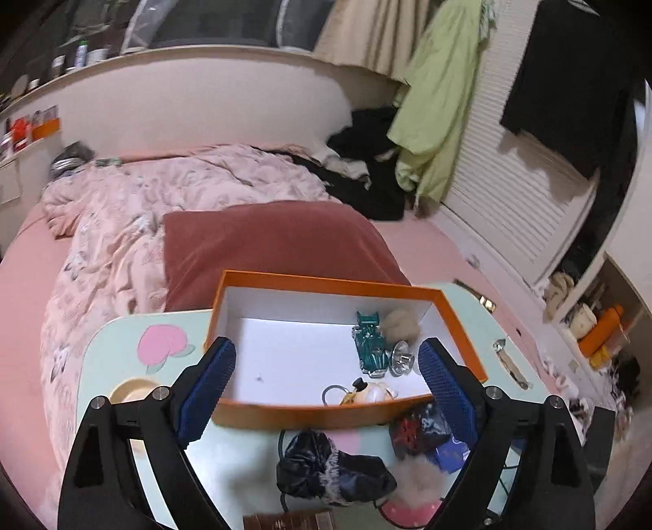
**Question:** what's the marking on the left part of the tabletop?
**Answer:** It's a pink peach-like shape with greyish leaves.

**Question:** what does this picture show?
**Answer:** A gripper is held over an open box of small trinkets on a pale table in a cluttered bedroom.

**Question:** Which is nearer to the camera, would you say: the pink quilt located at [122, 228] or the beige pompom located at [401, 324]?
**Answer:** the beige pompom

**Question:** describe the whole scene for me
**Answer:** A small table sits by an unmade bed with pink bedding and a dusty red pillow. On the table is an open orange-rimmed box with a few small trinkets inside, and more odds and ends lie around it. Clothes hang by a white louvered door on the right, and two black gripper fingers with blue pads reach in from the bottom.

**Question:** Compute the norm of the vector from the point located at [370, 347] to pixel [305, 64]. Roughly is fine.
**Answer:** 51 inches

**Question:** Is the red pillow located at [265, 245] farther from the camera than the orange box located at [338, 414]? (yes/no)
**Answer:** yes

